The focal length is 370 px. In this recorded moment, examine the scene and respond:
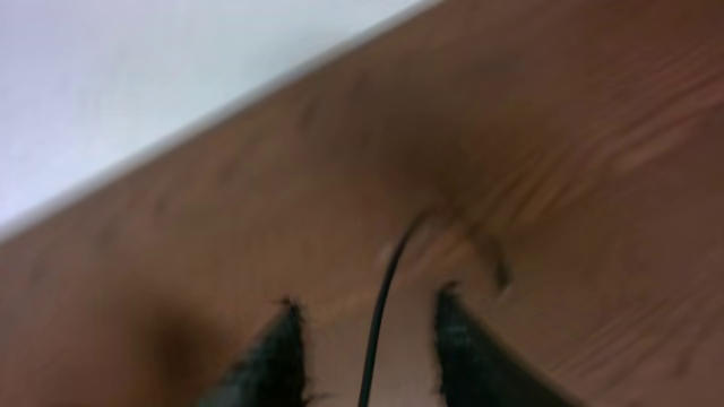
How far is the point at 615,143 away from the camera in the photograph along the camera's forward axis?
1.321 ft

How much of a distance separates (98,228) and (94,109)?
0.171 metres

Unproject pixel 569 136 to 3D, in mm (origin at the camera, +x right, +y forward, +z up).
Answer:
(241, 417, 75)

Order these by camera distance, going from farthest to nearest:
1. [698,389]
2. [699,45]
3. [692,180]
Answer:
[699,45]
[692,180]
[698,389]

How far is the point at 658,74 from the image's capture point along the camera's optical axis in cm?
41.9

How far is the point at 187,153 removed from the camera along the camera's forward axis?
1.750 feet

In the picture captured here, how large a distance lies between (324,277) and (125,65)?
1.126ft

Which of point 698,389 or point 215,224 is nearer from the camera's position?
point 698,389

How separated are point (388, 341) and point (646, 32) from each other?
478 millimetres

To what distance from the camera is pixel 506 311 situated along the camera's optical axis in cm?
36.8

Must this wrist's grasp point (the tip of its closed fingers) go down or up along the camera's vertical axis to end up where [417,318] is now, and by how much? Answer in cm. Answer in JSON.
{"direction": "down", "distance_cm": 8.7}

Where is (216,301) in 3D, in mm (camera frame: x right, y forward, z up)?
(-171, 440, -120)

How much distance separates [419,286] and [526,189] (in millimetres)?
161

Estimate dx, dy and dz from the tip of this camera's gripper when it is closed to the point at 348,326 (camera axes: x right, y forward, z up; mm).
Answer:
(-10, 302, -100)

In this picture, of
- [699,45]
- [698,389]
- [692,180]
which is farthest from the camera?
[699,45]

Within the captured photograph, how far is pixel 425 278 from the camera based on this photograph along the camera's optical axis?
397 millimetres

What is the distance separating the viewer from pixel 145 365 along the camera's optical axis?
43.1 centimetres

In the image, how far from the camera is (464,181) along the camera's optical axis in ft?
1.396

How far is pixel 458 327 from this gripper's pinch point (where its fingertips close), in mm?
27

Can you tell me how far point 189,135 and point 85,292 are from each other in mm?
255

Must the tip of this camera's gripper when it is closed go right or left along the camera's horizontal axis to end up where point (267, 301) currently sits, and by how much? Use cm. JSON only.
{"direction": "left", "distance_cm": 10.6}

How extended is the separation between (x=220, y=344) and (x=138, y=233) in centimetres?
20.3

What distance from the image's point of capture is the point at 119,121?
0.491 meters

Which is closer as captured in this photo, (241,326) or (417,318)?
(417,318)

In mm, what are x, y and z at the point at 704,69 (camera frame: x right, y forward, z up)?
(388, 409, 149)

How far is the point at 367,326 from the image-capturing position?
1.289 feet
